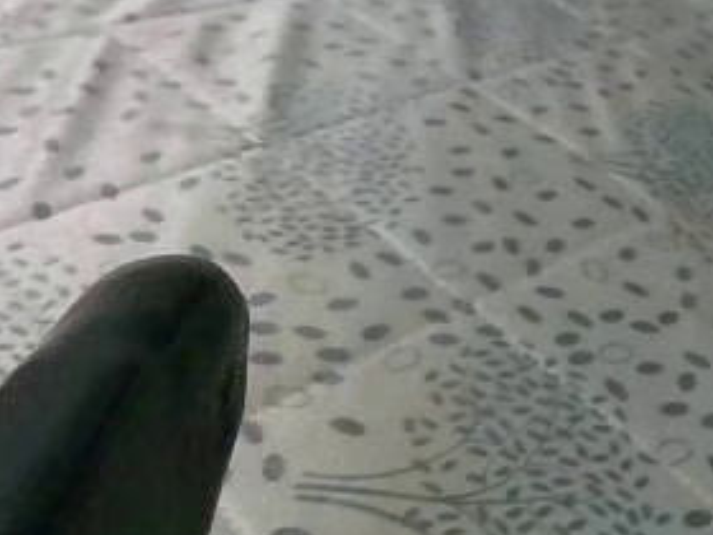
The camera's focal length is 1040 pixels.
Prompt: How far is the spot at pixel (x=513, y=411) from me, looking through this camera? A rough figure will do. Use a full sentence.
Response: Measured from the camera, the spot at pixel (x=513, y=411) is 0.28 metres away.

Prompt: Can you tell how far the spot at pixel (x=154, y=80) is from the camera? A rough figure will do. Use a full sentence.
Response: The scene depth at the spot at pixel (x=154, y=80) is 0.40 metres.

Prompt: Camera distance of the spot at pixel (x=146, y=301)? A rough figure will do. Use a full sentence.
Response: Measured from the camera, the spot at pixel (x=146, y=301) is 0.09 metres away.

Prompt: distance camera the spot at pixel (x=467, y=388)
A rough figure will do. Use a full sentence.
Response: The spot at pixel (x=467, y=388) has a depth from the camera of 0.29 metres.

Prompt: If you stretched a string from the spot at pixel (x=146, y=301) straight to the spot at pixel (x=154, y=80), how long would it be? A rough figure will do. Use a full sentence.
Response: The real-world distance between the spot at pixel (x=146, y=301) and the spot at pixel (x=154, y=80) is approximately 0.32 metres.

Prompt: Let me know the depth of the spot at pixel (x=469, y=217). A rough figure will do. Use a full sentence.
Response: The camera sees the spot at pixel (x=469, y=217) at a depth of 0.35 metres.

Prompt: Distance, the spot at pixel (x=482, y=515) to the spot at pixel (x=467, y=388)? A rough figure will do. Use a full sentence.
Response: Between the spot at pixel (x=482, y=515) and the spot at pixel (x=467, y=388), the distance is 0.04 metres.

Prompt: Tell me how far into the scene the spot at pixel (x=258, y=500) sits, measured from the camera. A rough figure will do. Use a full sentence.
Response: From the lens, the spot at pixel (x=258, y=500) is about 0.25 metres away.

